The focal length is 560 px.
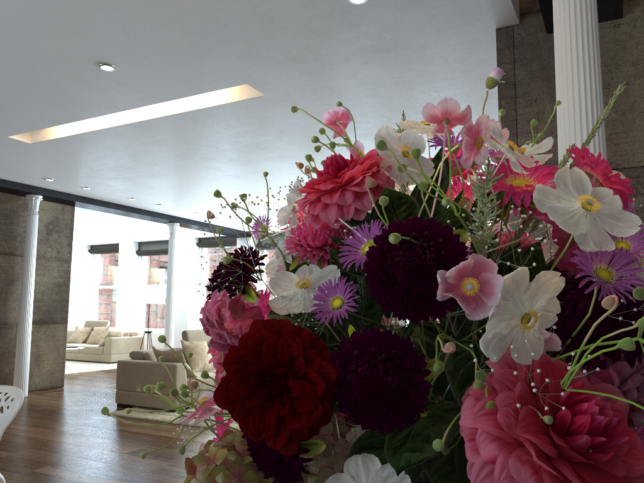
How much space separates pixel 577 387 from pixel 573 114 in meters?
1.90

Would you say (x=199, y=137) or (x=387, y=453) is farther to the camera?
(x=199, y=137)

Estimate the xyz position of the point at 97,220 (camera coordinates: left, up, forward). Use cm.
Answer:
(450, 42, 1119)

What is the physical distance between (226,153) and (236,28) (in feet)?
9.42

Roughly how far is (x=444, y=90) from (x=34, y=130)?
3.99 m

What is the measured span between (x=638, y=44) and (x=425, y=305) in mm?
3372

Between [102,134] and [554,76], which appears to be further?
[102,134]

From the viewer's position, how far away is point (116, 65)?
13.3ft

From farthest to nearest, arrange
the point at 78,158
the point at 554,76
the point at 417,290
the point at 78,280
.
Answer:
the point at 78,280 → the point at 78,158 → the point at 554,76 → the point at 417,290

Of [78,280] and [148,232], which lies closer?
[148,232]

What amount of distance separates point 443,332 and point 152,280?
1476cm

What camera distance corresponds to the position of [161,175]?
738 cm

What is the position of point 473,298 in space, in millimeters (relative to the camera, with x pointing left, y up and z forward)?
(-95, -36, 349)

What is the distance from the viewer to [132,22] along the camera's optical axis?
3.43m

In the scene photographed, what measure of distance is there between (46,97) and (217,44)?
186 centimetres

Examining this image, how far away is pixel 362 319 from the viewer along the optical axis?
21.3 inches

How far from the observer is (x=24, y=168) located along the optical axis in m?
7.04

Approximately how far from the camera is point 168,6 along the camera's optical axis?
10.6 ft

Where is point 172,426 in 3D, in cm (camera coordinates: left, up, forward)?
(159, -198, 595)

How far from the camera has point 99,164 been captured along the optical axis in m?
6.82

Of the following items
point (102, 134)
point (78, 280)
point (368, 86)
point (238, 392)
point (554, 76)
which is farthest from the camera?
point (78, 280)

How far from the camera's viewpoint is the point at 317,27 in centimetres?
347

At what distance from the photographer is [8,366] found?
26.3 feet
